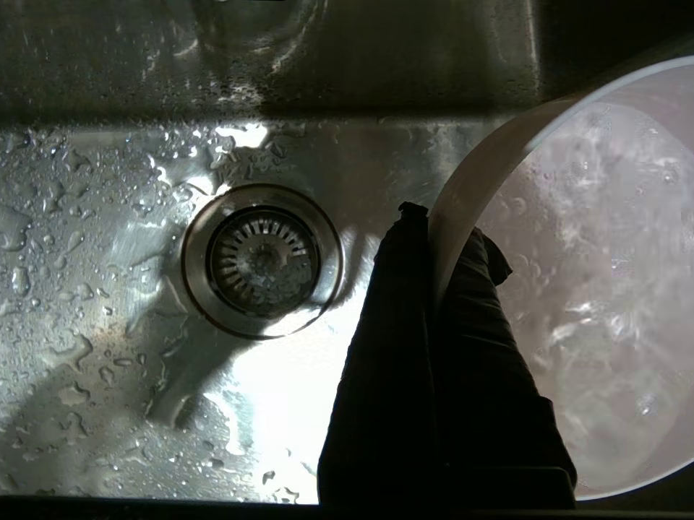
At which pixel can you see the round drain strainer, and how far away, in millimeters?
[261, 260], 351 millimeters

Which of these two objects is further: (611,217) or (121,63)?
(121,63)

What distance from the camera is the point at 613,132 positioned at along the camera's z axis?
14.3 centimetres

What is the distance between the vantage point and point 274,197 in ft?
1.126

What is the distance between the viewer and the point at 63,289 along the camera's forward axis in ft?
1.077

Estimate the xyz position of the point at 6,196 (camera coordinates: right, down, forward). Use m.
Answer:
(-0.217, -0.040, 0.316)

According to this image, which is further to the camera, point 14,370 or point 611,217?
point 14,370

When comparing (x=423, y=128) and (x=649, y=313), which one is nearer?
(x=649, y=313)

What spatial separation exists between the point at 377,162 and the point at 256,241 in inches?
4.16

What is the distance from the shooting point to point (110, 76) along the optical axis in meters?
0.311

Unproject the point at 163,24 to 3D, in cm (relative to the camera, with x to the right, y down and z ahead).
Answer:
(-11.4, -14.8, 30.4)

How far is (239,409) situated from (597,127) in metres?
0.310

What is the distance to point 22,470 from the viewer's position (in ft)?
1.111

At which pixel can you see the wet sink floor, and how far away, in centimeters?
(62,303), 33.0 centimeters

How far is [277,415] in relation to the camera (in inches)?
14.32

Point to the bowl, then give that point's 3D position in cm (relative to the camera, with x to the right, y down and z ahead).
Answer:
[648, 274], at (10.6, 0.5, 15.8)

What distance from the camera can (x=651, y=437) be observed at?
0.509 feet

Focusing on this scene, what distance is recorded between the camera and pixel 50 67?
0.307 meters

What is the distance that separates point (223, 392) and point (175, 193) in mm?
149

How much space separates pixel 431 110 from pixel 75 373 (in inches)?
12.34
